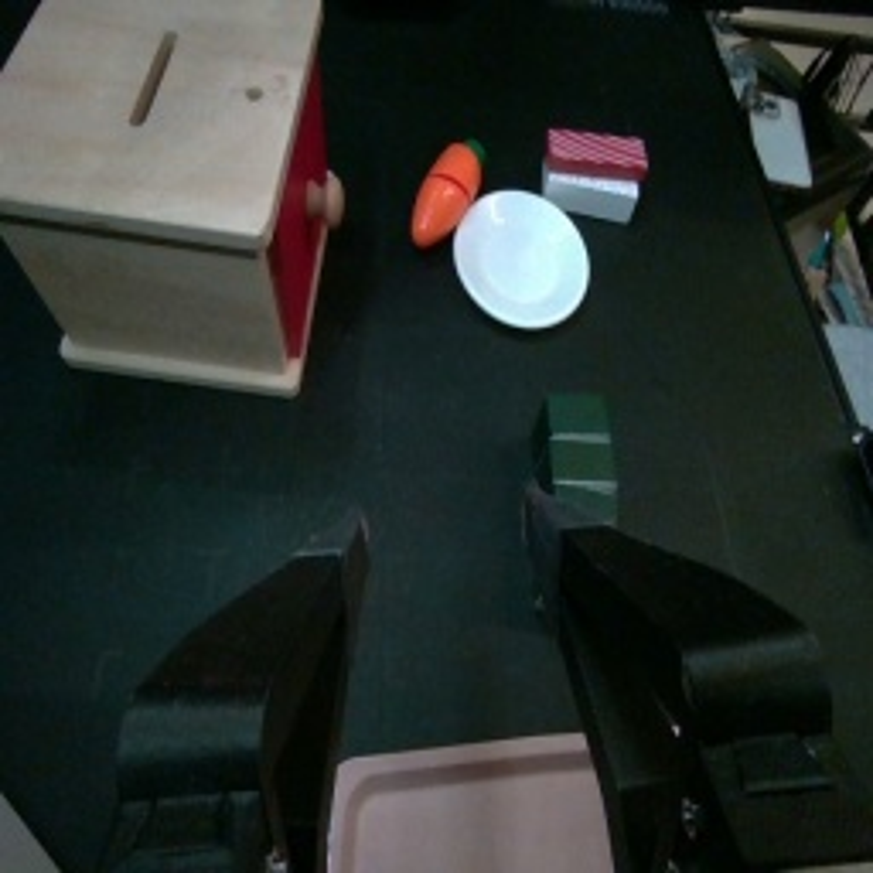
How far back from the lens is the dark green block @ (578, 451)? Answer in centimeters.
30.5

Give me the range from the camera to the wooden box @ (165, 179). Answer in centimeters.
26.5

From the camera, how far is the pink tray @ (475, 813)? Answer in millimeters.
263

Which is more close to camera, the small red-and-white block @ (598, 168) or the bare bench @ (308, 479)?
bare bench

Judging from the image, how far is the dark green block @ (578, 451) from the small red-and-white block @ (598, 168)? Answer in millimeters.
224

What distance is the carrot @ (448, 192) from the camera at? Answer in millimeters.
414

